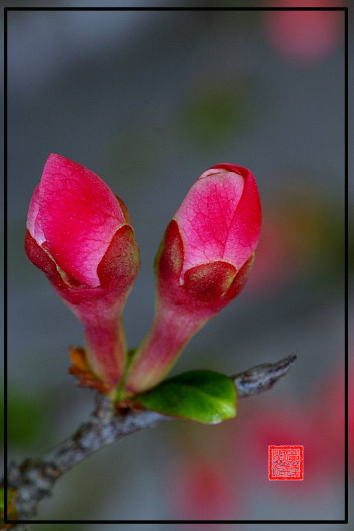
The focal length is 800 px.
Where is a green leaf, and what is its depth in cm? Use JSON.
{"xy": [193, 397], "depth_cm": 8.9}
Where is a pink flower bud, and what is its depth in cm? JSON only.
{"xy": [85, 255], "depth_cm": 7.9}
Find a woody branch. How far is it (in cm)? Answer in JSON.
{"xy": [109, 432], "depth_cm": 9.7}
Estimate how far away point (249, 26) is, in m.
0.139
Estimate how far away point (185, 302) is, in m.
0.086
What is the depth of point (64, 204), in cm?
7.7
